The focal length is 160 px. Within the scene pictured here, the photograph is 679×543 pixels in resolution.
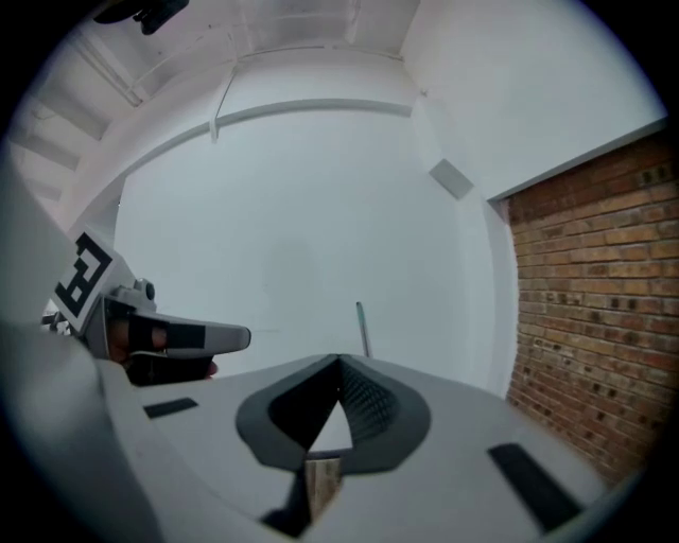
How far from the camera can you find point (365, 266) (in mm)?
675

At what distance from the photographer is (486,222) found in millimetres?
572

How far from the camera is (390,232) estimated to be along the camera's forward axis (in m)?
0.69

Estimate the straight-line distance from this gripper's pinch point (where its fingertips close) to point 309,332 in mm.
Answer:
595

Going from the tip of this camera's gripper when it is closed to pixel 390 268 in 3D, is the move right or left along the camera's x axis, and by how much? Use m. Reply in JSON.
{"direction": "right", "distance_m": 0.228}

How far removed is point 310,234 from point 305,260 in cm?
11.1

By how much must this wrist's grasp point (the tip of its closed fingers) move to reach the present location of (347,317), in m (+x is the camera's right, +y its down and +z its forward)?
(0.036, 0.140, 0.558)

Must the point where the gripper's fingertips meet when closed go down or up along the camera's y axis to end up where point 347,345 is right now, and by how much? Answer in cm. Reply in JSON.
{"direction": "down", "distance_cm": 26.5}

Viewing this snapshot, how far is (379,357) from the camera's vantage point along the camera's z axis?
0.67 metres

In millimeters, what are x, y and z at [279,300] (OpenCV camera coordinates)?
(-257, 120, 644)

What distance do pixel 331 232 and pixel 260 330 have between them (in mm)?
526

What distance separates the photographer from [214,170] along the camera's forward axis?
2.053 feet

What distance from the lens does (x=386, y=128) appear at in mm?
701

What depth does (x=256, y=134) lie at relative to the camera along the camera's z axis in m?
0.64

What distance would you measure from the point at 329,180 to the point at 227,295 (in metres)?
0.69

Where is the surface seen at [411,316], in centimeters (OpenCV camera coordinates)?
(32.3, 20.4, 68.4)

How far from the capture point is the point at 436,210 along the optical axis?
2.320ft

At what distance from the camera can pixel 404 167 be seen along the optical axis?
0.70m

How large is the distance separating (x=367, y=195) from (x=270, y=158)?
515mm

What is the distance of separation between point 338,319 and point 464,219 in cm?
80.6

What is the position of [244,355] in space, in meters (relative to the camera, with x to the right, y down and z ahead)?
(-0.443, 0.386, 0.624)

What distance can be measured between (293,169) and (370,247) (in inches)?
20.35
